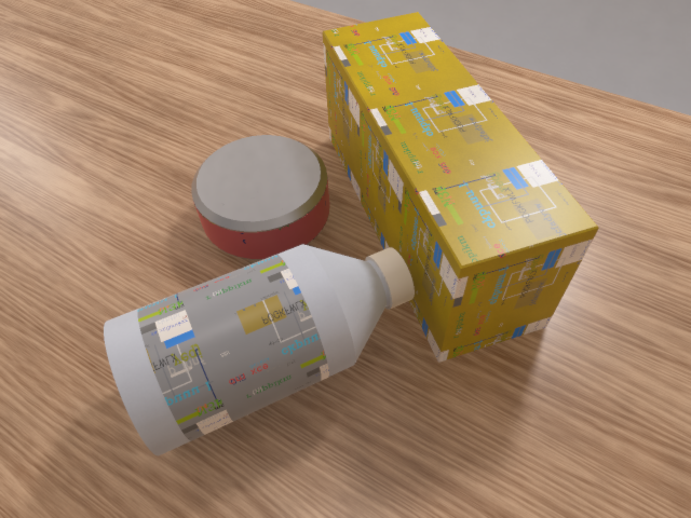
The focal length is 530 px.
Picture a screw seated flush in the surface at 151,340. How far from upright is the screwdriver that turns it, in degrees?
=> approximately 4 deg
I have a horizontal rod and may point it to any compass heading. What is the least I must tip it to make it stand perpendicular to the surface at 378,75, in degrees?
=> approximately 90 deg
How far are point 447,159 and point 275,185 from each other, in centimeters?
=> approximately 11.3 centimetres
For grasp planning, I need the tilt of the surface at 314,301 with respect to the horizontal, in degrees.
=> approximately 25 deg
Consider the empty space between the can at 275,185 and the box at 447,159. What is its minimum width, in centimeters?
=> approximately 2.0 centimetres
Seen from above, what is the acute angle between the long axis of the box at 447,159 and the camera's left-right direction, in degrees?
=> approximately 72 deg
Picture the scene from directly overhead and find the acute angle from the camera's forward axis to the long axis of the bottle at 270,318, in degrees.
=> approximately 66 deg
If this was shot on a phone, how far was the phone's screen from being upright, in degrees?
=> approximately 52 deg
